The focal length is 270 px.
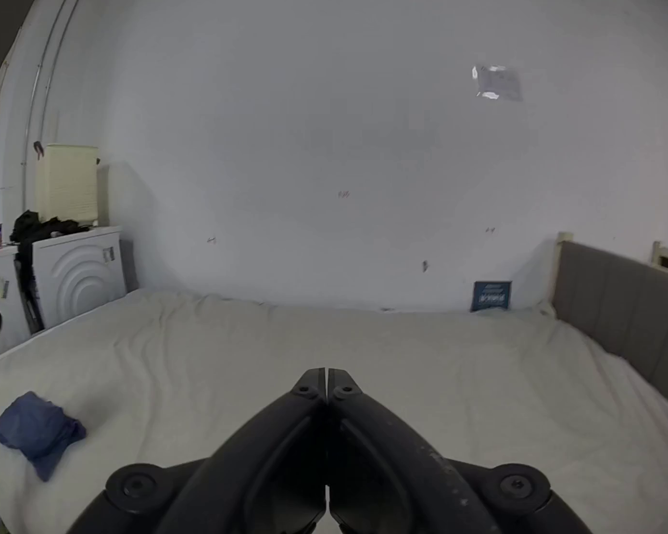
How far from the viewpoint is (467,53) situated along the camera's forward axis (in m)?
0.831

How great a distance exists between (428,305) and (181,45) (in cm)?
187.7

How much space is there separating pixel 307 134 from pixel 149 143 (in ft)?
3.103

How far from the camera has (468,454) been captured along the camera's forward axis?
37.5 centimetres

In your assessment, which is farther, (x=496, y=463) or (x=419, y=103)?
(x=419, y=103)

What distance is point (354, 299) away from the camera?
1.155 meters

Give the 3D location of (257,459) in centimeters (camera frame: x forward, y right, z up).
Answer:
(5.5, -1.9, -4.8)

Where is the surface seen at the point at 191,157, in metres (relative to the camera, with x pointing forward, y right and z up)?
(1.166, -0.712, 0.536)

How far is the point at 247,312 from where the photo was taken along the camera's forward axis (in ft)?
3.378

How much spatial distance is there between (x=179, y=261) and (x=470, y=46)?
5.730 feet

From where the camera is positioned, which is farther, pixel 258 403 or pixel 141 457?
pixel 258 403

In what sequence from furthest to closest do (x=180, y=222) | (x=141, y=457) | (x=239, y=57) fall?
(x=180, y=222) > (x=239, y=57) > (x=141, y=457)

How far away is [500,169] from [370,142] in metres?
0.548

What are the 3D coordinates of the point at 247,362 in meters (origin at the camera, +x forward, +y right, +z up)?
(0.688, -0.231, -0.260)

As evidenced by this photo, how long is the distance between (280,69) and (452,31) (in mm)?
791

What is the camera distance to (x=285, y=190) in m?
1.114

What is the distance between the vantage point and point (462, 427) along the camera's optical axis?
1.450 ft

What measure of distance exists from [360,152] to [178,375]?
991mm

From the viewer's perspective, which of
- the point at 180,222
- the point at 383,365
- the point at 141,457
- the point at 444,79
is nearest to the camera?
the point at 141,457

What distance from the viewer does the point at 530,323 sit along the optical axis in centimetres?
83.1

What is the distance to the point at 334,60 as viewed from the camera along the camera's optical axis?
0.946m

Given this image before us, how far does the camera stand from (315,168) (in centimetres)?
107.1

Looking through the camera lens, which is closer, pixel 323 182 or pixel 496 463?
pixel 496 463
